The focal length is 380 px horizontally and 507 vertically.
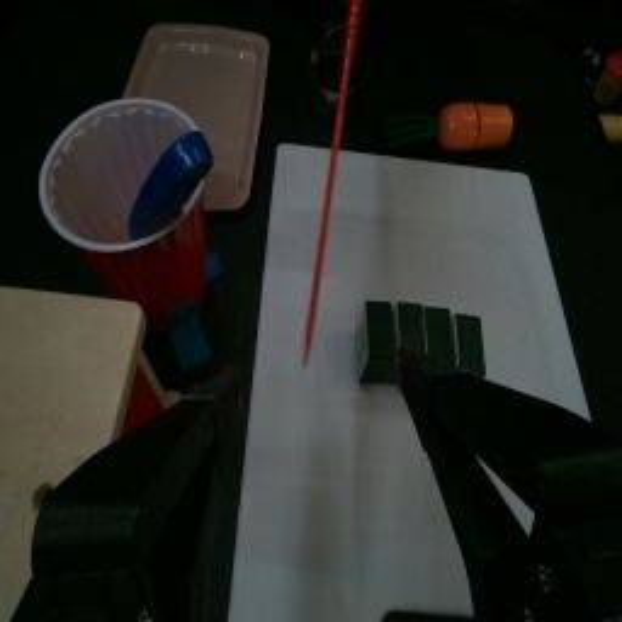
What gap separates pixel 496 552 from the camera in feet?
0.331

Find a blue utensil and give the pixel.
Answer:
(171, 171)

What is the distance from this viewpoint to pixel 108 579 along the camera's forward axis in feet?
0.225

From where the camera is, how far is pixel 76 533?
69 mm

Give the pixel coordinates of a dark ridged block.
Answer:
(421, 338)

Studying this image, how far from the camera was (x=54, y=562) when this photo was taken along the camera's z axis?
0.224ft
